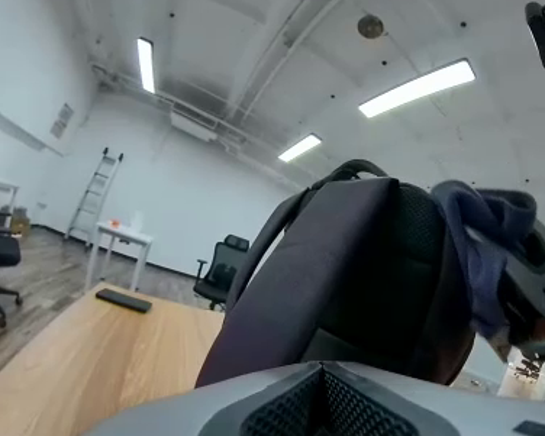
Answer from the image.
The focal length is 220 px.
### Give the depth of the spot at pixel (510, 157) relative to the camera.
Approximately 7.6 ft.

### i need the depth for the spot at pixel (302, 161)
Approximately 17.1 ft.

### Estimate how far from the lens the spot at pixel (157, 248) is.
Approximately 14.3 ft.

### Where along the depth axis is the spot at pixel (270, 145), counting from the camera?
Approximately 15.8 ft.

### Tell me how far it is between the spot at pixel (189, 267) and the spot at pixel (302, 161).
Approximately 11.3 ft.

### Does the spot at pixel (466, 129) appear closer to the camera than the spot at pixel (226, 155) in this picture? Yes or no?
Yes.

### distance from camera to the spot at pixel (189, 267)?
Approximately 14.9 ft.

